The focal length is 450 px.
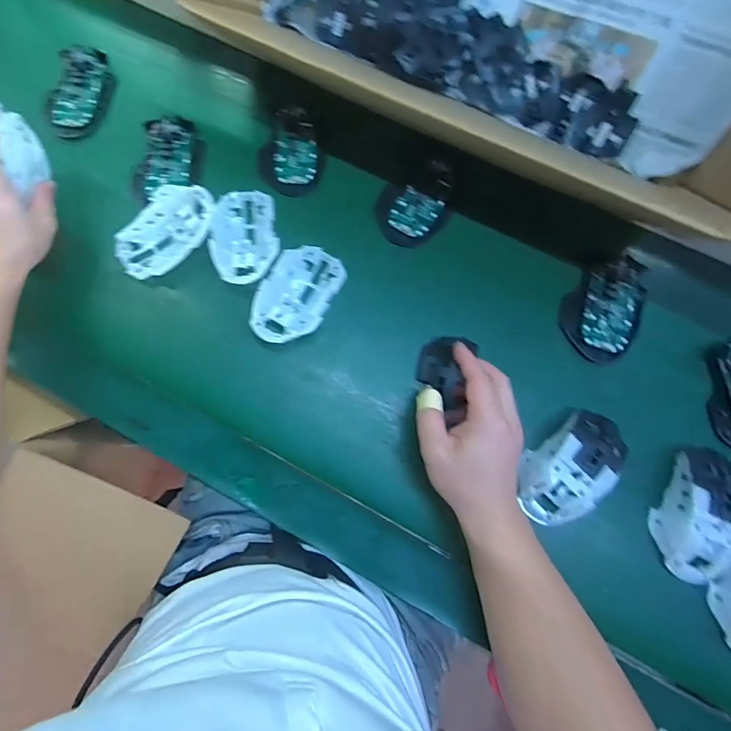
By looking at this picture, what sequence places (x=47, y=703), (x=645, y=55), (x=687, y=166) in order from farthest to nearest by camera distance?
(x=687, y=166) > (x=645, y=55) > (x=47, y=703)

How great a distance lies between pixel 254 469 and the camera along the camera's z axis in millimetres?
454

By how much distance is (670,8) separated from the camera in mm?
429

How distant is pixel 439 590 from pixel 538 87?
521mm

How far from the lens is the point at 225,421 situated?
46.3cm

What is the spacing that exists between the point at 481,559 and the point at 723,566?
0.716 ft

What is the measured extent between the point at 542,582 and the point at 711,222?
0.313m

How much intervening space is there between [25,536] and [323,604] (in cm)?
26.1

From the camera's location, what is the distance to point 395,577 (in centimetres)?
43.7

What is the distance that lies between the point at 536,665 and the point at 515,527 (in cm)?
9.4

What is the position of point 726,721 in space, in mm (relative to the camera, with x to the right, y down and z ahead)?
(290, 289, 442)

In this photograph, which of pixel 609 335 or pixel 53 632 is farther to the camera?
pixel 609 335

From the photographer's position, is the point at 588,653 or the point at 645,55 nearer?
the point at 588,653

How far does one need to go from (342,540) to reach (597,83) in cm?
53.3

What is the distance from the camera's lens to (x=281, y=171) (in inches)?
18.55

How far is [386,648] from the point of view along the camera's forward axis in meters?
0.419

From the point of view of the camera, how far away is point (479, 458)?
0.382 metres

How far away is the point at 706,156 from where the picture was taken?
490 mm

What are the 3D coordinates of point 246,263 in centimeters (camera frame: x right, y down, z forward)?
(-12.6, -10.7, 43.7)

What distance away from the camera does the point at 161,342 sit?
0.447 metres

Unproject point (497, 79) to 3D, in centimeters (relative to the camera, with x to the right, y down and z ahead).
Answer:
(13.7, -30.8, 47.2)

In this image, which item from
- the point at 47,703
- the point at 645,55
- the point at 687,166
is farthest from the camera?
the point at 687,166

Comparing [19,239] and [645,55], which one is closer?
[19,239]
